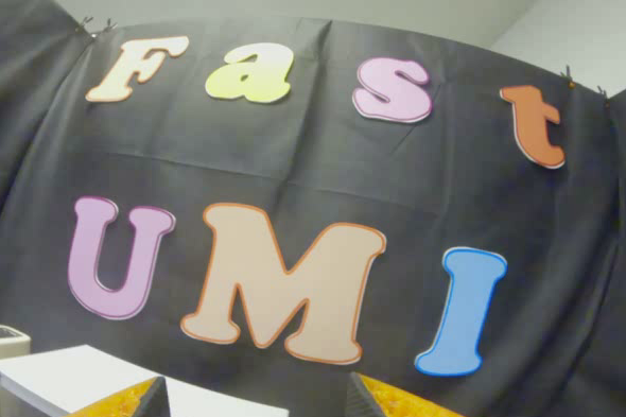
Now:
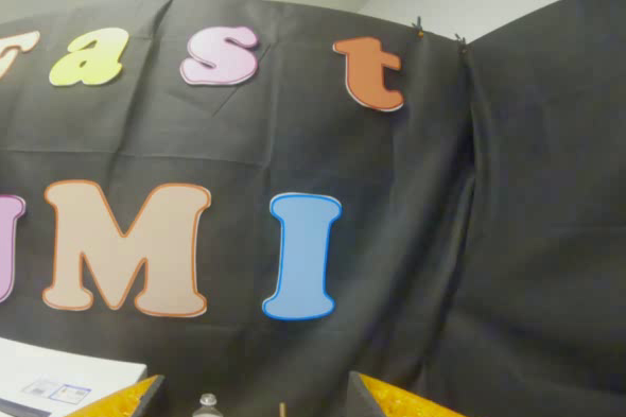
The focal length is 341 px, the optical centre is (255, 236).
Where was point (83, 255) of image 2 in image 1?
[238, 286]
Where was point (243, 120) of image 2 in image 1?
[420, 163]
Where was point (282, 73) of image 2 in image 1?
[455, 117]
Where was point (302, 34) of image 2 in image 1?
[469, 75]
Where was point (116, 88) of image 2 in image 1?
[284, 110]
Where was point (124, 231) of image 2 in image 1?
[289, 268]
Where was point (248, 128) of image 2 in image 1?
[426, 172]
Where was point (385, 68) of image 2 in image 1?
[547, 121]
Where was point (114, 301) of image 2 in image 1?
[262, 339]
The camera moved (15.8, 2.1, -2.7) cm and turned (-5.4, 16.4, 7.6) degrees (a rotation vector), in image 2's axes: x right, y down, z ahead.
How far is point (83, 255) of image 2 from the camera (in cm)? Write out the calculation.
In image 1: (238, 286)
Lens distortion: too large to triangulate
Estimated depth ≈ 67.9 cm
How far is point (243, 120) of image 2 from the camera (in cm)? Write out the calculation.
In image 1: (420, 163)
Lens distortion: too large to triangulate
Estimated depth ≈ 74.5 cm
